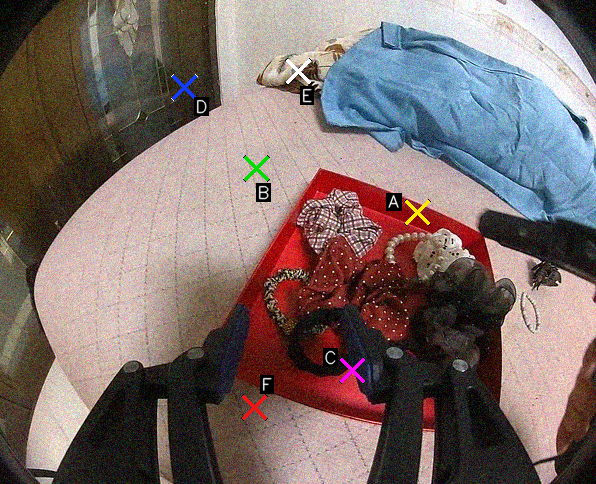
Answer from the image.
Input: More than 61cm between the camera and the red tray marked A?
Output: no
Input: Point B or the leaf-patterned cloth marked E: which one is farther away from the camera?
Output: the leaf-patterned cloth marked E
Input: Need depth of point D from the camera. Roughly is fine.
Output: 68cm
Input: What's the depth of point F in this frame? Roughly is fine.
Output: 14cm
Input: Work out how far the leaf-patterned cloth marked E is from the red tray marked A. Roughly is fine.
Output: 52cm
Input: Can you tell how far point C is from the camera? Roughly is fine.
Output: 16cm
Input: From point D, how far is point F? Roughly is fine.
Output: 104cm
